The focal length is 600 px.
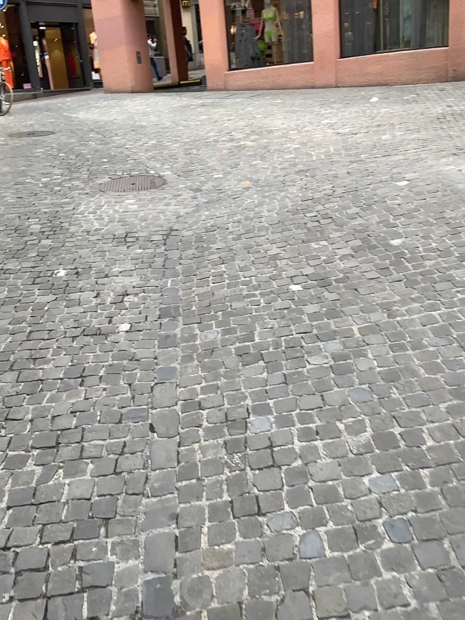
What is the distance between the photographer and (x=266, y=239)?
433 cm

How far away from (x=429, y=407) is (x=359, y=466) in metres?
0.44

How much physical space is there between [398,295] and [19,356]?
2032 millimetres

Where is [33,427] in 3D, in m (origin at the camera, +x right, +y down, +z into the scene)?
(-0.85, 0.50, 2.59)

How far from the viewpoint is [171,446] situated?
2.39 meters

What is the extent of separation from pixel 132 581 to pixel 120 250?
298 cm

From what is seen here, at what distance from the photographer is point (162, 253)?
14.3 ft

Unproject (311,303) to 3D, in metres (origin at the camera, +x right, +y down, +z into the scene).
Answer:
(0.44, -0.04, 3.31)

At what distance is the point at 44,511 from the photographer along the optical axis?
2.14 meters

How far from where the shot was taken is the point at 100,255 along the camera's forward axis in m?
4.42

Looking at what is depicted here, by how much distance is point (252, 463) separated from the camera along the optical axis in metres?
2.24

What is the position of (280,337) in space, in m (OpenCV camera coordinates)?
(0.25, 0.14, 3.04)

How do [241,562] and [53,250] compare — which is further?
[53,250]

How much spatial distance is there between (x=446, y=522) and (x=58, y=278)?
9.83ft

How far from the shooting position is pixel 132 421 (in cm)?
257

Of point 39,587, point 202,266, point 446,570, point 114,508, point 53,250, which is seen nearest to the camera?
point 446,570

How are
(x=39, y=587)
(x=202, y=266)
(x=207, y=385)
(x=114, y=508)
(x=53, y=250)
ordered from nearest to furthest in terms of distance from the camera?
(x=39, y=587) < (x=114, y=508) < (x=207, y=385) < (x=202, y=266) < (x=53, y=250)

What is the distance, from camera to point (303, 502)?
203 centimetres

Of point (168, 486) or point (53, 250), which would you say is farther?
point (53, 250)

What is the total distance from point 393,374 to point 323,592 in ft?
3.68

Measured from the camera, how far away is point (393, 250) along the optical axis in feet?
12.4

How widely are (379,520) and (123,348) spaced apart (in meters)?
1.68

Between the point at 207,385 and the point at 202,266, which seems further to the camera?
the point at 202,266
